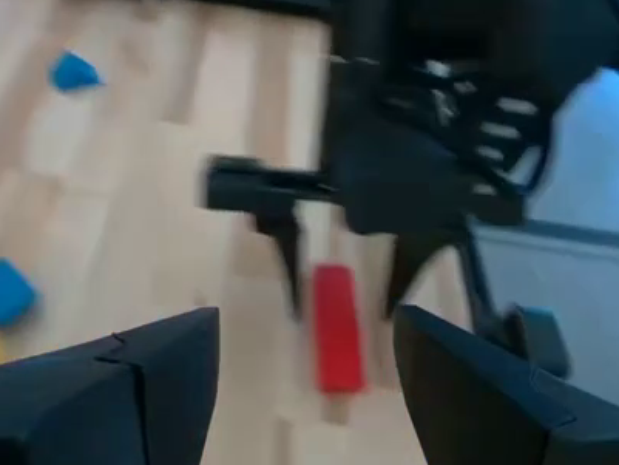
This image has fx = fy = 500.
Operator: Do you have the red bar in sight? True or false?
Robot: true
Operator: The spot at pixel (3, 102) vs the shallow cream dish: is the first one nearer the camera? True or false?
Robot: not in view
